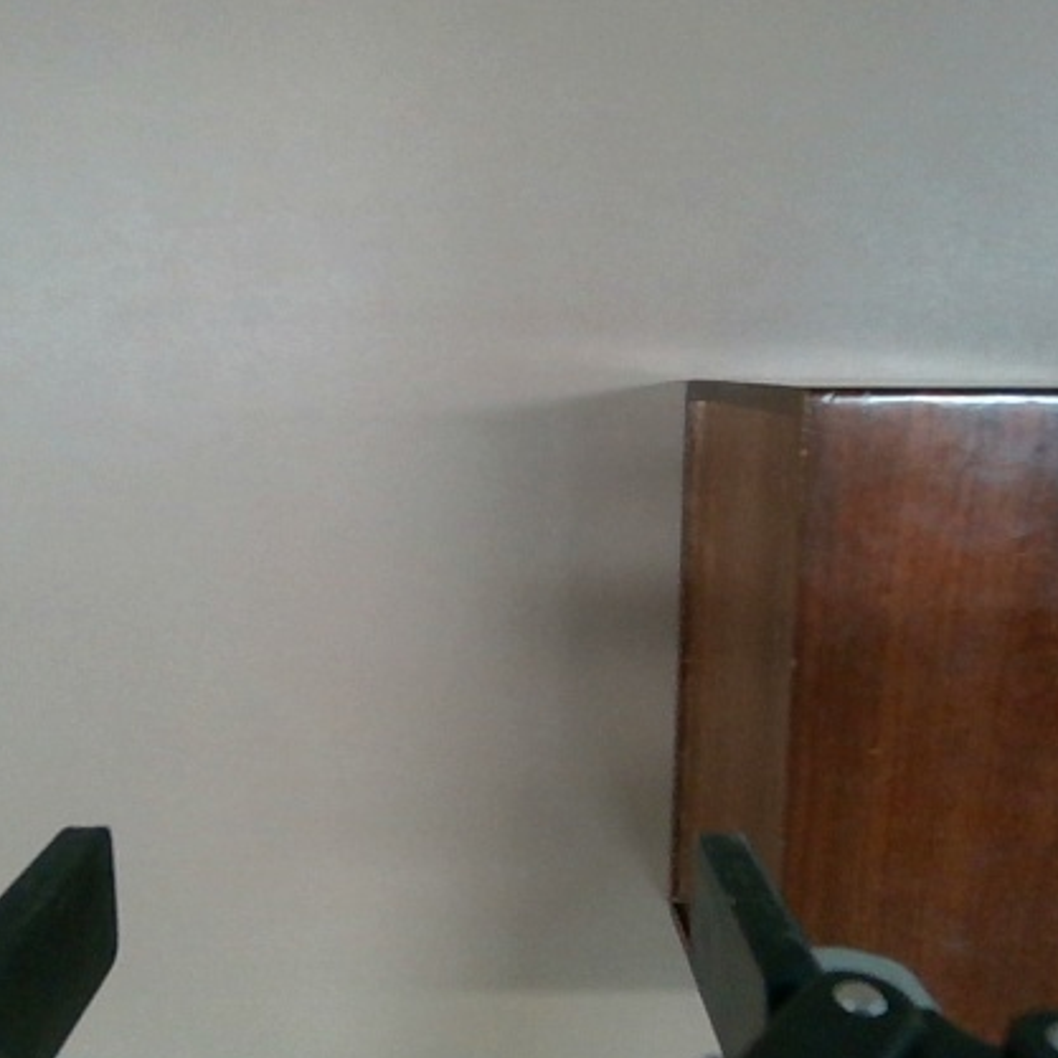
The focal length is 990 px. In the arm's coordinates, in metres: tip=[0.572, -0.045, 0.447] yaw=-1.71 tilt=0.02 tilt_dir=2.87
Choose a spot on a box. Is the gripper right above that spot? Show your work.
Box: at (1016, 706)
Where the gripper would land: (451, 532)
Gap right in the picture ~ 0.239 m
Gap up in the picture ~ -0.051 m
Picture right, in the arm's axes = (cos(yaw), sin(yaw)) = (cos(-1.71), sin(-1.71)) = (-0.139, -0.990)
Picture up, in the arm's axes = (-sin(yaw), cos(yaw)) = (0.990, -0.139)
Move = gap right * picture right + gap up * picture up = 0.239 * (-0.139, -0.990) + (-0.051) * (0.990, -0.139) = (-0.084, -0.230) m
Target = tip + move = (0.572, -0.045) + (-0.084, -0.230) = (0.488, -0.275) m
Distance to move = sqrt((-0.084)**2 + (-0.230)**2) = 0.245 m
Lined up (within 0.02 m)? 0.245 >= 0.02, so no
